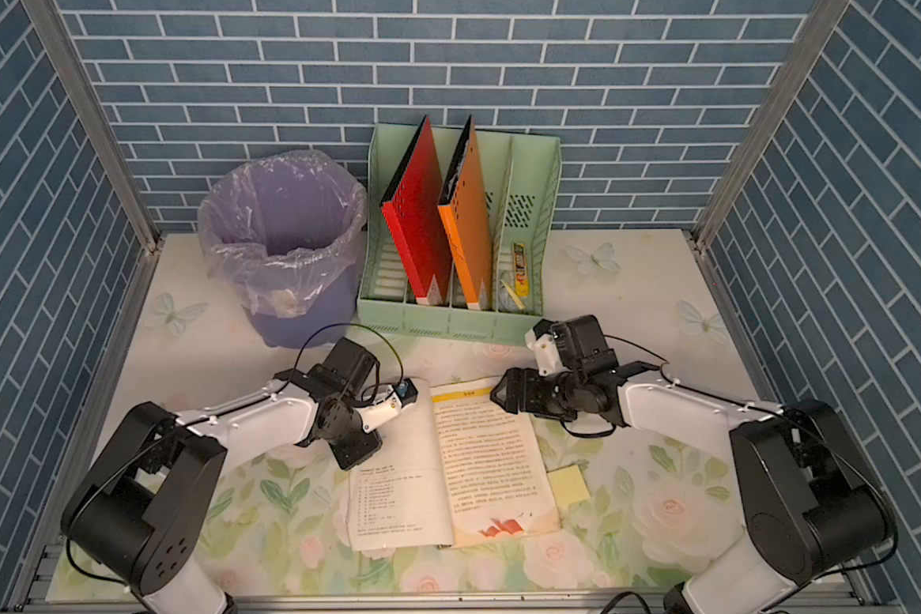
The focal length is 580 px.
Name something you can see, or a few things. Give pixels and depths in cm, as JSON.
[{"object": "orange folder", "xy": [462, 201], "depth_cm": 87.9}, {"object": "purple trash bin", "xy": [282, 234], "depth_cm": 104.0}, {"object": "pens in organizer", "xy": [521, 288], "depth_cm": 112.8}, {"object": "red folder", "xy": [416, 210], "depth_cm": 87.3}]
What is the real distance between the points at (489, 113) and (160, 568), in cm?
86.3
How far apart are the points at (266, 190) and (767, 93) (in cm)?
88.6
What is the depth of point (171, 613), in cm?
56.3
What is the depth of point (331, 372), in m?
0.748
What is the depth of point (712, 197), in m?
1.198
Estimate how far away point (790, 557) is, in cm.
46.7
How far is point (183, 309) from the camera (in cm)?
110.6
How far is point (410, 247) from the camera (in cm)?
91.6
